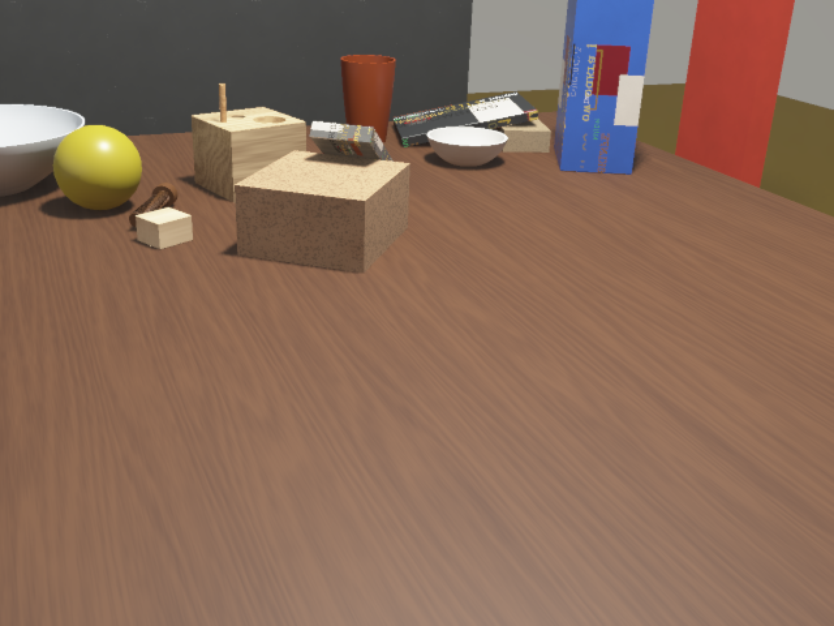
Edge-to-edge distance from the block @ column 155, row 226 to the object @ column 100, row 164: 0.05 m
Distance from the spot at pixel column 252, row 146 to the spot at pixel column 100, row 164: 0.12 m
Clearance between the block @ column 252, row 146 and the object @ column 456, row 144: 0.15 m
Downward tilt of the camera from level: 24 deg
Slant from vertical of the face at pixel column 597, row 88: 0 deg
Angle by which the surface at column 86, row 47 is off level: 90 deg
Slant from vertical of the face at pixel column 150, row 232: 0 deg
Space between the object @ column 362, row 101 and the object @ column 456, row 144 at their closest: 0.06 m
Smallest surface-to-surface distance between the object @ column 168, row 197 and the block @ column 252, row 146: 0.04 m
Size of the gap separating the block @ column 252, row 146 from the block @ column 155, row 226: 0.09 m
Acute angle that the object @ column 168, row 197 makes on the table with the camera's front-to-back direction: 4 deg
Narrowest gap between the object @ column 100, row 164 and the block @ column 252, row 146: 0.06 m
